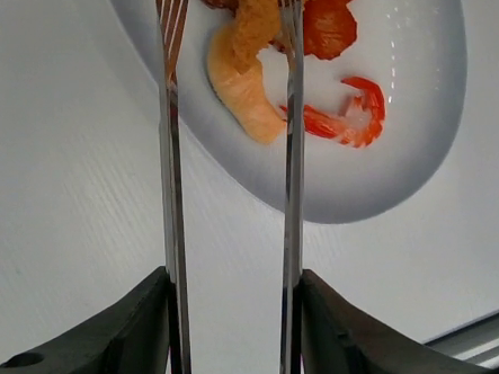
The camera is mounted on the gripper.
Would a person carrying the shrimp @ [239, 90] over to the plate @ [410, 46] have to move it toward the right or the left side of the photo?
Right.
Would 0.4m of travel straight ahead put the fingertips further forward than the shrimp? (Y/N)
Y.
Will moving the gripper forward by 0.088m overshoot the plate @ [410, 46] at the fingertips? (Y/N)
N.
